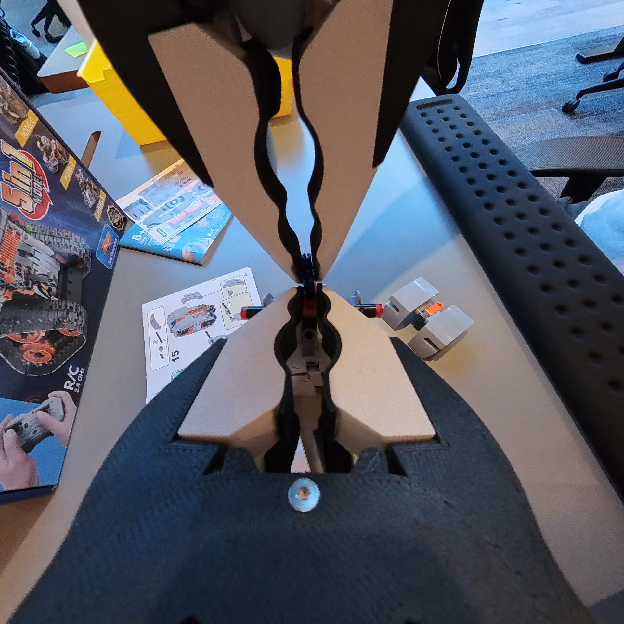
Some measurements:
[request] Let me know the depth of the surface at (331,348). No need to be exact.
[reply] 11cm.
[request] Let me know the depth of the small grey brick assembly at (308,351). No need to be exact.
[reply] 14cm.
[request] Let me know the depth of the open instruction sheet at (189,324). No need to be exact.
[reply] 28cm.
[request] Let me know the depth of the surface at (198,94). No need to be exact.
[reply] 8cm.
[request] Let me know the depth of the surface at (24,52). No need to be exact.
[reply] 205cm.
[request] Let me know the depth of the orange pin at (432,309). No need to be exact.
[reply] 24cm.
